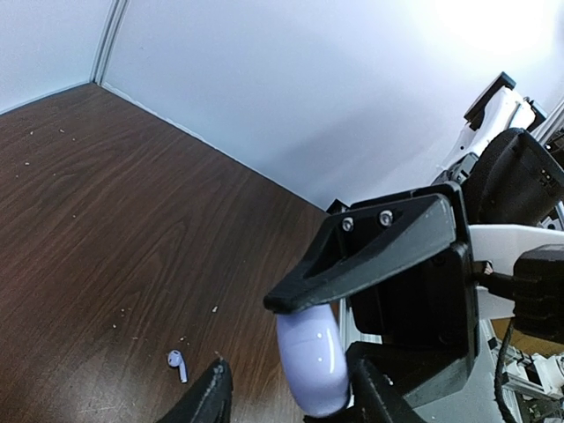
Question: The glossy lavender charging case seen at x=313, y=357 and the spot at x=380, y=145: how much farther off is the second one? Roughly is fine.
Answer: 22 inches

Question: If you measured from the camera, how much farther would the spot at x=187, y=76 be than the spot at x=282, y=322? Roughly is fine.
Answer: 20 inches

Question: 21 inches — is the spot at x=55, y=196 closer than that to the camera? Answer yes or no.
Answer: Yes

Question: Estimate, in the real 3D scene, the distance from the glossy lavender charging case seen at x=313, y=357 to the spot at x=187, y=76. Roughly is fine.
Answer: 27 inches

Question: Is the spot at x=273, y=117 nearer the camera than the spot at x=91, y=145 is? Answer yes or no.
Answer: No

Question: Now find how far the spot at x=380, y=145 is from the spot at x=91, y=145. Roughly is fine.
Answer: 23 inches

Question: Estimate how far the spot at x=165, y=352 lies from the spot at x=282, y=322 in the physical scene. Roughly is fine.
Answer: 10 inches

